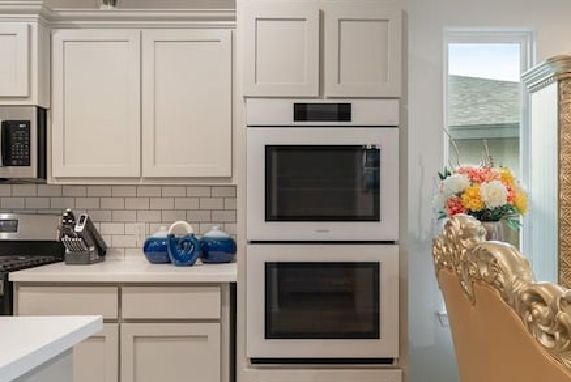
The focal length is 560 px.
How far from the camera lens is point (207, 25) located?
2.92 m

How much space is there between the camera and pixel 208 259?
9.71 ft

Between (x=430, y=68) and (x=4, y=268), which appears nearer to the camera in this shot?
(x=4, y=268)

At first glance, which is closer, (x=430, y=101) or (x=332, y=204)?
(x=332, y=204)

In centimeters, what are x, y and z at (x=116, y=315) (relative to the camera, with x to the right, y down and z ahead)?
(-79, 59, 265)

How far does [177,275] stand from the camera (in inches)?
103

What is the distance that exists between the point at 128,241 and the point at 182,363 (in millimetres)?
918

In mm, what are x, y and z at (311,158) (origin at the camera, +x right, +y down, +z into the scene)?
(123, -147, 2572)

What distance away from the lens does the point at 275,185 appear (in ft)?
8.47

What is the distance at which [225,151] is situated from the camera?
9.56 feet

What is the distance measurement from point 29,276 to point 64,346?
153 cm

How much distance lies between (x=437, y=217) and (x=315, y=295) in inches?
39.9

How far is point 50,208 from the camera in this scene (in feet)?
10.8

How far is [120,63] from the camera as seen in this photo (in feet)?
9.69

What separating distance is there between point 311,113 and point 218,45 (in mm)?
697

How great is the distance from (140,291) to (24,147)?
3.23 ft

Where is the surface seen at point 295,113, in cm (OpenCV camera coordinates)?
(5, -36, 258)

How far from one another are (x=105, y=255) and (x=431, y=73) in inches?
84.3

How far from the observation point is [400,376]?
252 centimetres

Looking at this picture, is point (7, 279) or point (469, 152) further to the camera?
point (469, 152)

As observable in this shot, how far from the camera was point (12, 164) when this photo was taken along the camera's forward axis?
292 cm
